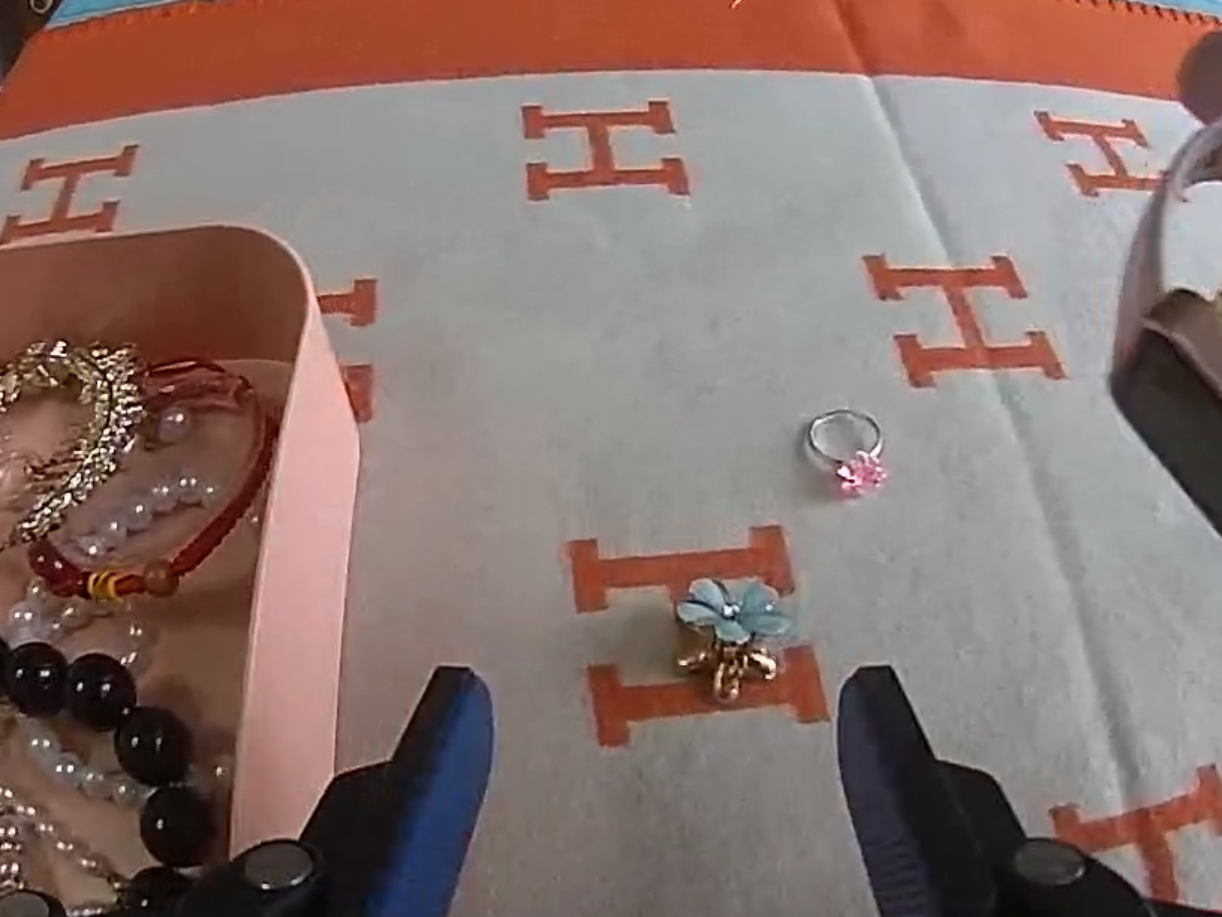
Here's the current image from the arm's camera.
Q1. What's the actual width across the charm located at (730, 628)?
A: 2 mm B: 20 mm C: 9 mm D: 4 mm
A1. B

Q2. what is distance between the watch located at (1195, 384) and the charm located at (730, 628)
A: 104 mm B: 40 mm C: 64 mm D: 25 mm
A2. A

